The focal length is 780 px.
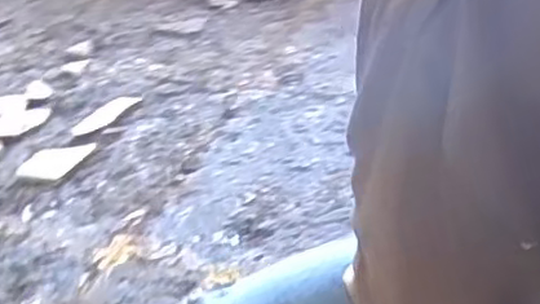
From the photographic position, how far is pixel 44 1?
6.279 feet

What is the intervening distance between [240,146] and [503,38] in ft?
3.417

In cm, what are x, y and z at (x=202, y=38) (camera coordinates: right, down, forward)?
(-14.4, -24.0, 164.0)

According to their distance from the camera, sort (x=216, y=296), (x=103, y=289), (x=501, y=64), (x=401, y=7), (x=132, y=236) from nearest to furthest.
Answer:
(x=501, y=64) → (x=401, y=7) → (x=216, y=296) → (x=103, y=289) → (x=132, y=236)

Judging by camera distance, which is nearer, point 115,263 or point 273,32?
point 115,263

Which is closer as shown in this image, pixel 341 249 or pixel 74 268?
pixel 341 249

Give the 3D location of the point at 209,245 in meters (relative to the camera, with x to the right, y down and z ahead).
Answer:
(-0.079, 0.123, 1.020)

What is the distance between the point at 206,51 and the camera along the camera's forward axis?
5.199 ft

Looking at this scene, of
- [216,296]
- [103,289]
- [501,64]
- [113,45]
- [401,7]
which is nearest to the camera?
[501,64]

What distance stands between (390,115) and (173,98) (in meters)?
1.177

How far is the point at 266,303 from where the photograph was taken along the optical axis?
0.510m

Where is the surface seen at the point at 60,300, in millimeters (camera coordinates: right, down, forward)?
(-260, 184, 945)

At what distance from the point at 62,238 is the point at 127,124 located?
1.027ft

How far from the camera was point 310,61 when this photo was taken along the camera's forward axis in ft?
4.964

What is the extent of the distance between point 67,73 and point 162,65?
190 millimetres

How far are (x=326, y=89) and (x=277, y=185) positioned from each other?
0.326 m

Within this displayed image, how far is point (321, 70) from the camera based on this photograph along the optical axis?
147.4cm

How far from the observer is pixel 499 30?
0.658 ft

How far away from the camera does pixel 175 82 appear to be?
4.820ft

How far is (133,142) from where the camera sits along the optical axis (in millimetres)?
1270

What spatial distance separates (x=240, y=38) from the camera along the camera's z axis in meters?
1.641

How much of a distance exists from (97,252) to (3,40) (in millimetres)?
859

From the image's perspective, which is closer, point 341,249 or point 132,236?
point 341,249
